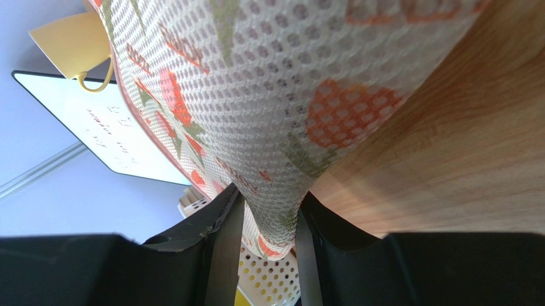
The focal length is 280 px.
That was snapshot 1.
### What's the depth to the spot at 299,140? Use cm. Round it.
7 cm

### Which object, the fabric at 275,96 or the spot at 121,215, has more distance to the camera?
the spot at 121,215

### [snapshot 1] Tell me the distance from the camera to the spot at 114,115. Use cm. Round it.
61 cm

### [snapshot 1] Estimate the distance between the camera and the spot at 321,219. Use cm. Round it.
9 cm

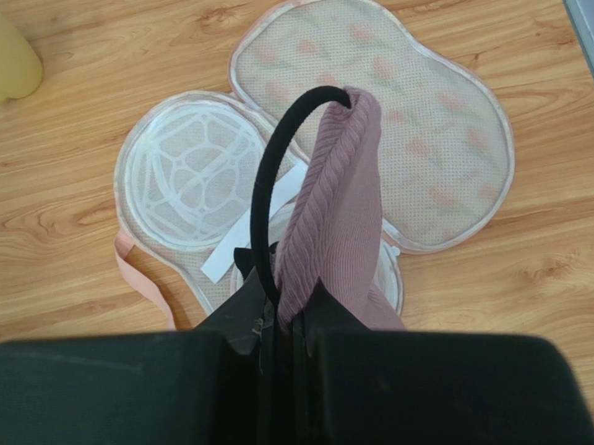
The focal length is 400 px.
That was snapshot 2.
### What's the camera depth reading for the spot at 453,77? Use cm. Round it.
40 cm

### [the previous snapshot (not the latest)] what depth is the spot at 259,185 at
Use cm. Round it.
10 cm

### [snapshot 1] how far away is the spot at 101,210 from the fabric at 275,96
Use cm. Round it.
105 cm

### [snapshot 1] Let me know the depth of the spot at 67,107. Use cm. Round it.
62 cm

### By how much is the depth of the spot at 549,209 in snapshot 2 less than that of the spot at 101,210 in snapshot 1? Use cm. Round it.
54 cm

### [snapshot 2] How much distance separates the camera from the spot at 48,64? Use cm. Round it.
45 cm

